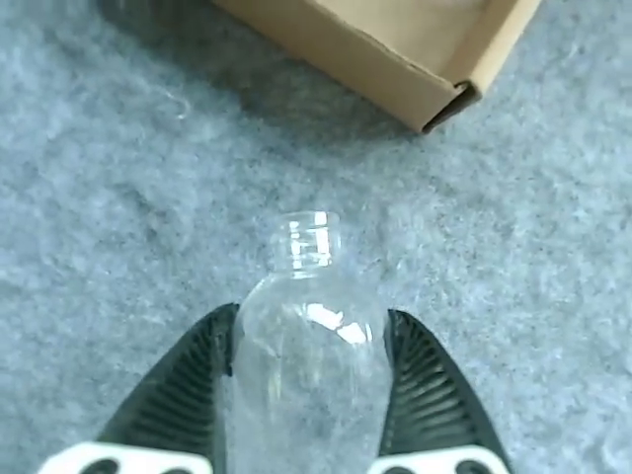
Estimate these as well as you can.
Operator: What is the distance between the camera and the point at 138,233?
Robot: 0.146 m
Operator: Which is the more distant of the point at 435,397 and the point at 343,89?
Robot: the point at 343,89
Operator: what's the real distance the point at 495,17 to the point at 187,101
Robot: 0.102 m
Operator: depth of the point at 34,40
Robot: 0.146 m
